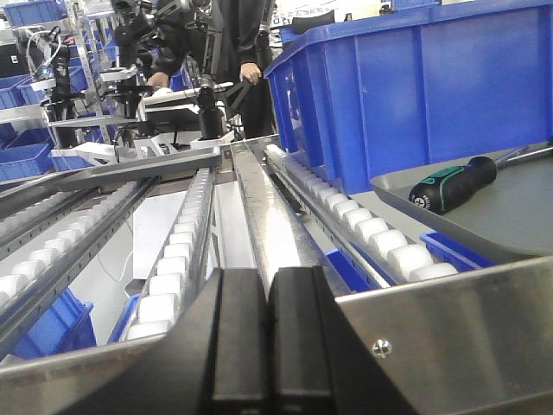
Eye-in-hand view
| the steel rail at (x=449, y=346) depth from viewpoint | 19 centimetres. |
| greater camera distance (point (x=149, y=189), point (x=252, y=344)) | Point (x=149, y=189). |
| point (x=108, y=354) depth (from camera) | 18 centimetres. |
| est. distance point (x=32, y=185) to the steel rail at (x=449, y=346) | 89 centimetres. |
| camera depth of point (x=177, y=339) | 8 centimetres. |
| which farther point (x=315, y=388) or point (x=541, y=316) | Point (x=541, y=316). |
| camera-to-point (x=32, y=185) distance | 88 centimetres. |
